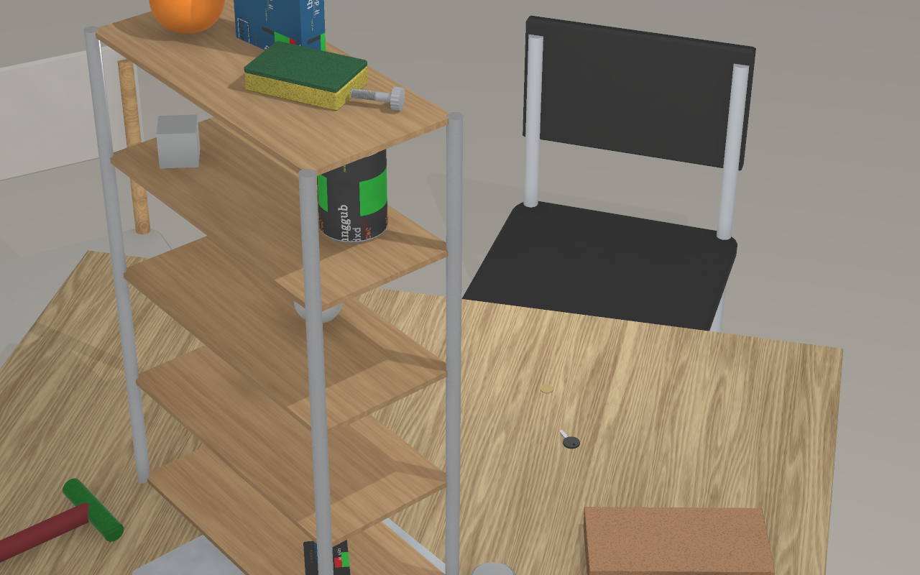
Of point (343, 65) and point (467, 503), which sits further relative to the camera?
point (467, 503)

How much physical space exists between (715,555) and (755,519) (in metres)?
0.087

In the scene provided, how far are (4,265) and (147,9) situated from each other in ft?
7.051

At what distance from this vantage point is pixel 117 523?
2.229 metres

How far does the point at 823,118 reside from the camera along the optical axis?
477.4 centimetres

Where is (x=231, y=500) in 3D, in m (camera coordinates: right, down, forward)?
(-0.290, 0.271, 2.294)

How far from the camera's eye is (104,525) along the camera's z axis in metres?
2.228

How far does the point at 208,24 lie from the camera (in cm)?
195.8

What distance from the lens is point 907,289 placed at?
4.097 meters

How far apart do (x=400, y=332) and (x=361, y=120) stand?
12.91 inches

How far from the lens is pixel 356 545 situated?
2.225 metres

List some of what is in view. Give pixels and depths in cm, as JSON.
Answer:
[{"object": "sponge", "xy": [305, 75], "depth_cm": 183.8}, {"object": "bolt", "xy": [382, 96], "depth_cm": 182.6}]

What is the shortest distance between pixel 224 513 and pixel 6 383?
437 millimetres

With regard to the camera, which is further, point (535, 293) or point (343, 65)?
point (535, 293)

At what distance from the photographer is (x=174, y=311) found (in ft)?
6.850

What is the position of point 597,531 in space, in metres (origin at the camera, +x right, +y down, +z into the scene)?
(0.169, 0.299, 2.209)

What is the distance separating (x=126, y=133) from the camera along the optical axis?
3.287 m
